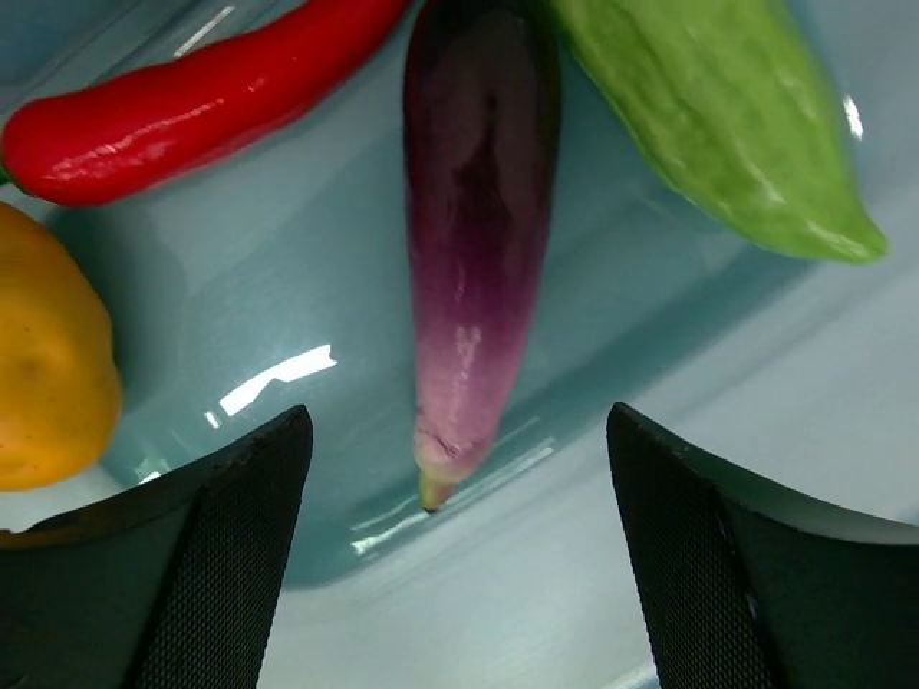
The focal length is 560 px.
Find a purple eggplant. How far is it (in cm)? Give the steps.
Location: (474, 244)
Edge pixels: (409, 255), (543, 255)
Size in pixels = 543 − 409 = 134 px
Real size ≈ 3.9 cm
Depth = focal length × real size ÷ size in pixels = 560 × 3.9 ÷ 134 = 16.3 cm
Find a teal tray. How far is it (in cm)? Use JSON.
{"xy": [287, 287], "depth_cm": 19.6}
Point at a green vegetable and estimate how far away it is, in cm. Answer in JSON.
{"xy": [718, 115], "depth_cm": 14.6}
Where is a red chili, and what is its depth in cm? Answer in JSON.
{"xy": [187, 101], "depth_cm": 15.4}
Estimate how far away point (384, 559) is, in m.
0.23
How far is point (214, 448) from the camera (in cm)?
21.4
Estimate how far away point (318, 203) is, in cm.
18.8
